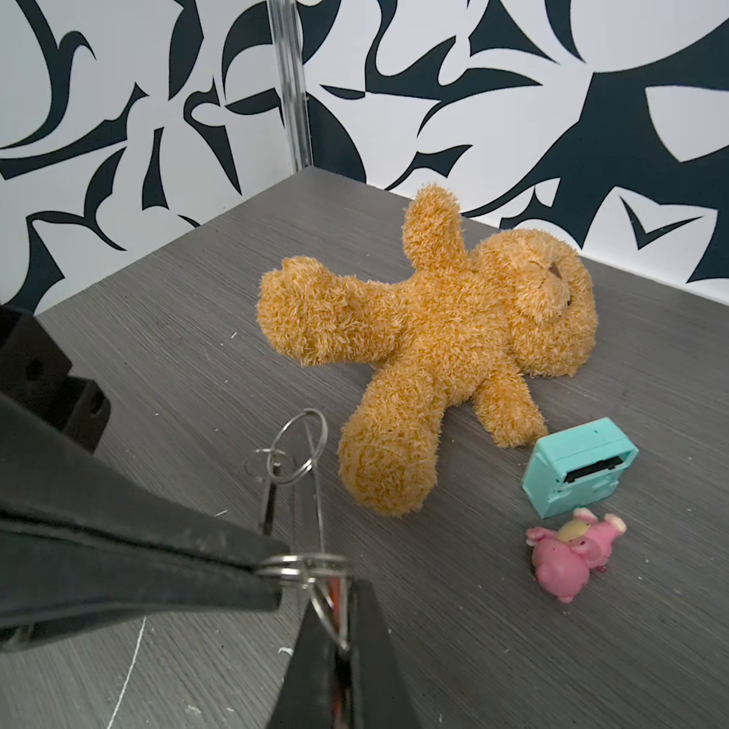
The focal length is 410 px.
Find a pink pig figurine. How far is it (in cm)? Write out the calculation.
Pixel: (573, 550)
Edge pixels: (535, 572), (619, 536)
Size in pixels = sqrt((619 - 535)^2 + (572 - 536)^2) = 91 px
Actual size: about 6.1 cm
Distance = focal length * actual size / size in pixels = 410 * 6.1 / 91 = 27.5 cm
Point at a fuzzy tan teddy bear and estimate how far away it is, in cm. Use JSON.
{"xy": [488, 317], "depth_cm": 35.2}
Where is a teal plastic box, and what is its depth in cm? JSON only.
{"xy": [581, 459], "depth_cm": 27.5}
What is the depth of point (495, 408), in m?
0.347
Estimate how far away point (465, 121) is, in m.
0.583
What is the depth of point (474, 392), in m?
0.369
